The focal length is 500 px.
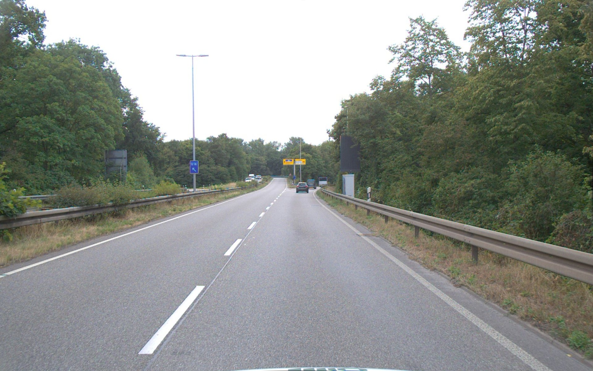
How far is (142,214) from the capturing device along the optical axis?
66.8 feet

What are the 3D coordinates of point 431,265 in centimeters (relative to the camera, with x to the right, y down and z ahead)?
(238, 144, 909)

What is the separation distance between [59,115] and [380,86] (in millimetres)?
31179

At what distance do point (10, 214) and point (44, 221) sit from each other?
1.47 metres

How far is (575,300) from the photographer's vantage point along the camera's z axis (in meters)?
5.63

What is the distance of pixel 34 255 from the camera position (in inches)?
384

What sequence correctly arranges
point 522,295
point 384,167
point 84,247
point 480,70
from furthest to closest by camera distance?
point 384,167 > point 480,70 > point 84,247 > point 522,295

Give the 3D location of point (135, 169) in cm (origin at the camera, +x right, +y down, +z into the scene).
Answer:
(-2285, -167, 6877)

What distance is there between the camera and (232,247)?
451 inches

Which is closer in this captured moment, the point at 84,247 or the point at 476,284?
the point at 476,284

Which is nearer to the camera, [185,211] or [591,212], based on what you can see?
[591,212]

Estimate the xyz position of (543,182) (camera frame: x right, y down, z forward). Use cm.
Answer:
(828, -1, 1708)

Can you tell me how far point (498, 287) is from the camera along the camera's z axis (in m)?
6.59

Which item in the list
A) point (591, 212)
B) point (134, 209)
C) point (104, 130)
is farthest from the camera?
point (104, 130)

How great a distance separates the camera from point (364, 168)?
156 feet

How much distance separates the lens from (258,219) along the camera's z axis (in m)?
20.0

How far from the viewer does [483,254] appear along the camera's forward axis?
8.99m

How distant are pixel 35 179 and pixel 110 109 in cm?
1468

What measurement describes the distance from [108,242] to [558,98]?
2798cm

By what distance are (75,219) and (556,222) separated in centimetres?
1384

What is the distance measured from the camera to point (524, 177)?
20.3m

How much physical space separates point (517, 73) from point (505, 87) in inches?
33.0

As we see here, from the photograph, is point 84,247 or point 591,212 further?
point 591,212
